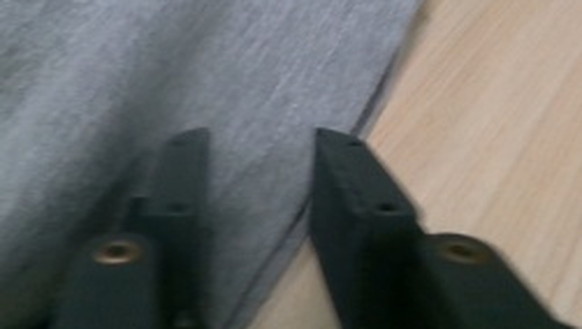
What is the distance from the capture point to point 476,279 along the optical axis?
6.8 cm

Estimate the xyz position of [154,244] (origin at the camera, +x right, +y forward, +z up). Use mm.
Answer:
(-19, 70, -11)

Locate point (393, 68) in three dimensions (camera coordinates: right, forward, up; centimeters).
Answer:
(2.7, 14.0, 2.6)

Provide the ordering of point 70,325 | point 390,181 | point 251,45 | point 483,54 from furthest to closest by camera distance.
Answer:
1. point 483,54
2. point 251,45
3. point 390,181
4. point 70,325

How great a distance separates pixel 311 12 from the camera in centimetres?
13.5

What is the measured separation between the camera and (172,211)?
7.3 cm

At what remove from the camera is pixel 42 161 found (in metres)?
0.083

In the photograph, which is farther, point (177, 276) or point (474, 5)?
point (474, 5)

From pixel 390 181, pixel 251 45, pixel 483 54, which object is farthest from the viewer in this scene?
pixel 483 54

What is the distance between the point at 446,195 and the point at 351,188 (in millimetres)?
58

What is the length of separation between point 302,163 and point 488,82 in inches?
2.92

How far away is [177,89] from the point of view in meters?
0.108

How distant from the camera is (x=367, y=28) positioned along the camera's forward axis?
13.6 centimetres

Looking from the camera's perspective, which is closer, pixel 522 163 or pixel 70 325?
pixel 70 325

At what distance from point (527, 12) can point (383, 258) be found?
127mm

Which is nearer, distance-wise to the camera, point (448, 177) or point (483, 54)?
point (448, 177)

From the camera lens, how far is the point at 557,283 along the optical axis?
12.8 centimetres

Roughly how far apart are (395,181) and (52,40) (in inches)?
3.12

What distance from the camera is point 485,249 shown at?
0.075m

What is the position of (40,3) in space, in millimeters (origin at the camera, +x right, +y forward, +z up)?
(-59, 109, 38)

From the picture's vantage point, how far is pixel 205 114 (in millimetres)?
108

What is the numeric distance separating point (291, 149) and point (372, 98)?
1.28 inches
